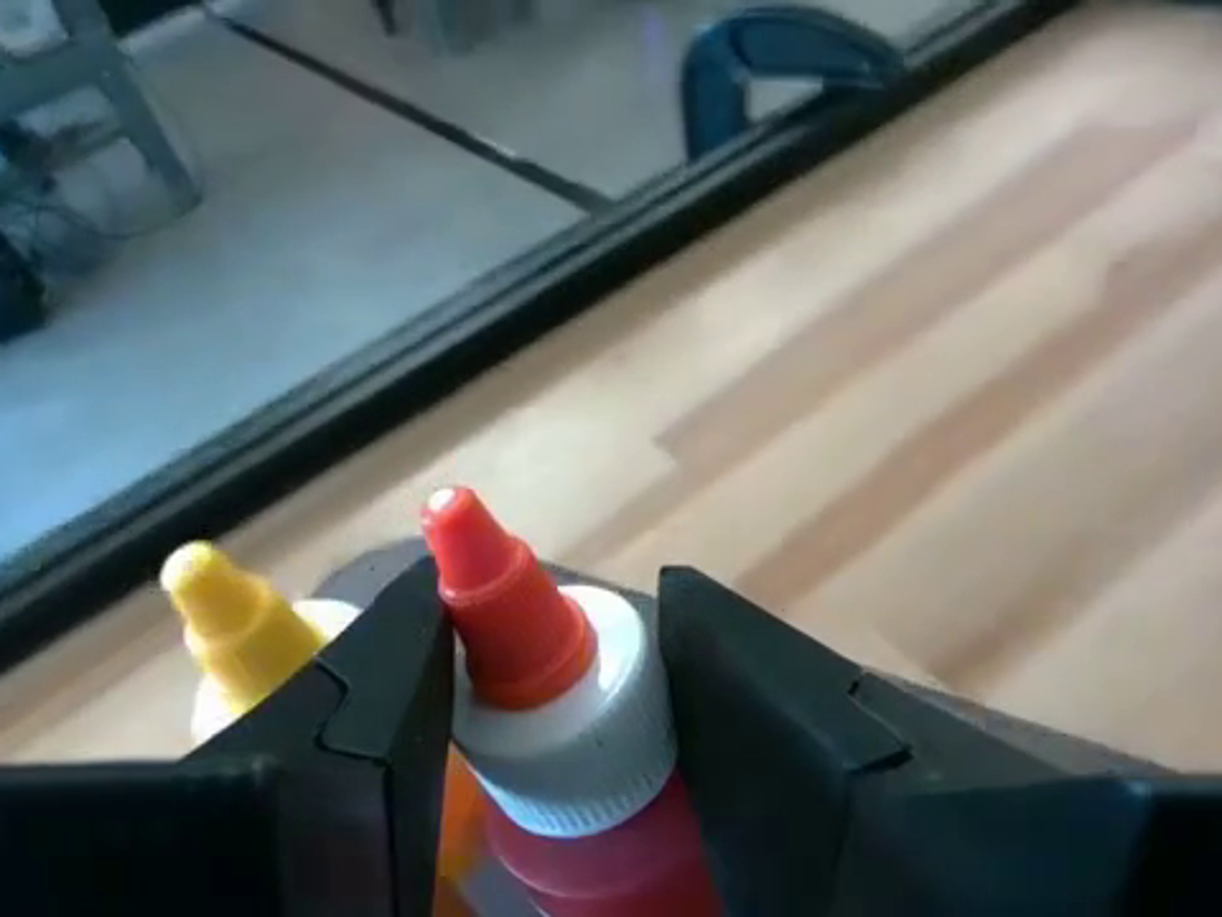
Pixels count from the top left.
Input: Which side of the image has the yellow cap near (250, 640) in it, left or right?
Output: left
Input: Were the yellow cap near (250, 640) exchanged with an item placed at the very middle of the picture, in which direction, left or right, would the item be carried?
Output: left
